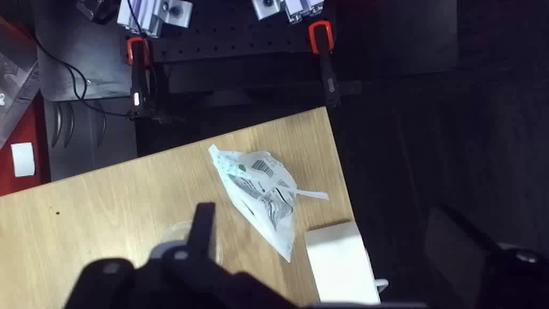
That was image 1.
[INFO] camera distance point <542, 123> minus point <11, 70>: 520 millimeters
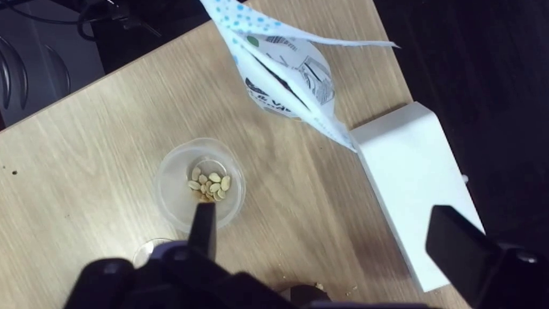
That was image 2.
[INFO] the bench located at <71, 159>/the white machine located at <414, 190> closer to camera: the white machine
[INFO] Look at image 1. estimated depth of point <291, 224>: 521 millimeters
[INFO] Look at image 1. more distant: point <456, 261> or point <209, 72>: point <209, 72>
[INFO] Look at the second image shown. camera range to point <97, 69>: 916 millimeters
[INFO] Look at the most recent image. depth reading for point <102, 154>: 451 millimeters
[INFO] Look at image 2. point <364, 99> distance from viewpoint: 435 millimeters
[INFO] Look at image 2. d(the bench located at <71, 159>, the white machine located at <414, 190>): 384 millimeters
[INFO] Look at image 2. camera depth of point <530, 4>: 1130 millimeters
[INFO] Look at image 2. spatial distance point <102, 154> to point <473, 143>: 1077 millimeters
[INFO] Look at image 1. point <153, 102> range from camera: 560 millimeters
